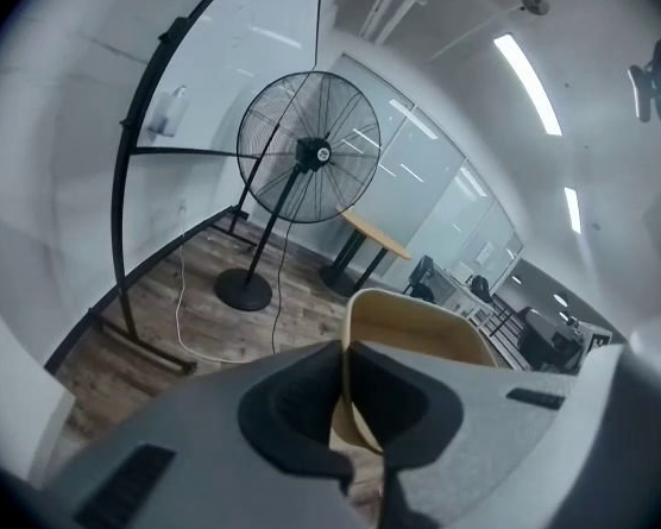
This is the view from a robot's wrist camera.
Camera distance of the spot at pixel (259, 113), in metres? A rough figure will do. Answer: 0.57 m.
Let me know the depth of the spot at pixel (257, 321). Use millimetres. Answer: 1109 mm.
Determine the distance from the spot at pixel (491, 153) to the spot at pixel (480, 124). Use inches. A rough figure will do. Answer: 21 in.
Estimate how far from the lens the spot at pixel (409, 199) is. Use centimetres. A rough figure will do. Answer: 223 cm.
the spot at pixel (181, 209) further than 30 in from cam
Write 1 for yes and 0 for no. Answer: 1
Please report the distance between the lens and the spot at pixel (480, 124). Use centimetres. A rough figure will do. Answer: 166 cm.
